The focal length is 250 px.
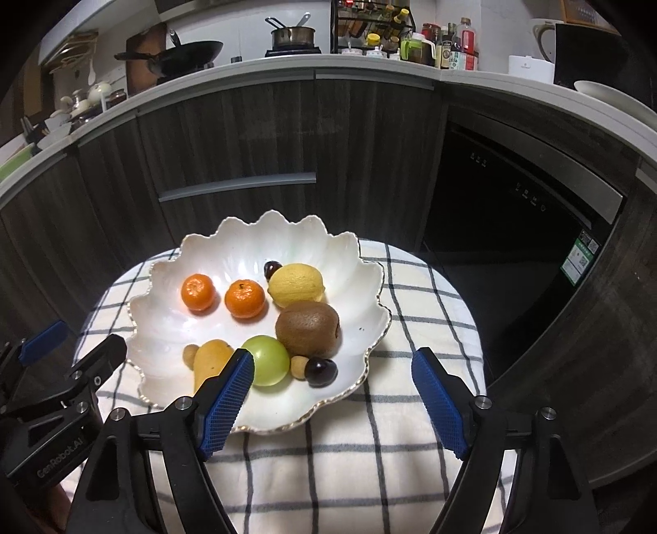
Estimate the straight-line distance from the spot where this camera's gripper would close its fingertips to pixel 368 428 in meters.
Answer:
0.131

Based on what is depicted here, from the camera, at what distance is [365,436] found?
203 millimetres

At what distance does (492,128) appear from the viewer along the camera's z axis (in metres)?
0.416

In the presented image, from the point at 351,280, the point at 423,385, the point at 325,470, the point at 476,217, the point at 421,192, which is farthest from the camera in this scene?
the point at 421,192

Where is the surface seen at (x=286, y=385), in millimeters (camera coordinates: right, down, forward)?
(-45, 100, 233)

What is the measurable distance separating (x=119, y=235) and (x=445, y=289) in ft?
3.949

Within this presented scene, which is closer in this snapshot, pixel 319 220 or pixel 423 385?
pixel 423 385

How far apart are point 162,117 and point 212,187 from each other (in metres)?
0.319

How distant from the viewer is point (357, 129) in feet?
2.164

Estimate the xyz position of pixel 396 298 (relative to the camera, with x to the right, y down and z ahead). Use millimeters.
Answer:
(84, 20, 323)

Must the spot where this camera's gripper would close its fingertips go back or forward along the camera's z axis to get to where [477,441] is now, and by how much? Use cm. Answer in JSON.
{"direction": "back", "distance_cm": 7.5}

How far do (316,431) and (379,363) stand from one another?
0.098 meters

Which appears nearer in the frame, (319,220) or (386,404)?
(386,404)

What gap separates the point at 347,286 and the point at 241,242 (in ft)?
0.539

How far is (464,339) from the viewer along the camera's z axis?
0.902 ft

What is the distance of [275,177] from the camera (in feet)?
2.482

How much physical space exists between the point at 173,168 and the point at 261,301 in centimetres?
72.9

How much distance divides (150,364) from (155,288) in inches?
4.08

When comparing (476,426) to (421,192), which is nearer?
(476,426)

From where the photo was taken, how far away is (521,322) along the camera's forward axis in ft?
1.381

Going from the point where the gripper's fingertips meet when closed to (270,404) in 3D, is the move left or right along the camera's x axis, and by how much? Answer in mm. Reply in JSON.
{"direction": "left", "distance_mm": 59}

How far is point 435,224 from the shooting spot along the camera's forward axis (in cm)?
81.8

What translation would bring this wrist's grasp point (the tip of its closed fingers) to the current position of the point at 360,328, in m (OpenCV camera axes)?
(0.027, 0.010, 0.126)

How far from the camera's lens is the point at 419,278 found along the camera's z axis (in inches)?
13.71

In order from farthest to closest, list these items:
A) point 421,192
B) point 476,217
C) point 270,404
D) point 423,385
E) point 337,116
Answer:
point 421,192, point 337,116, point 476,217, point 270,404, point 423,385

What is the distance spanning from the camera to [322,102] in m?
0.594

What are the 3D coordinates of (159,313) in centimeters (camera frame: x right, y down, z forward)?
(-21.0, 3.6, 25.4)
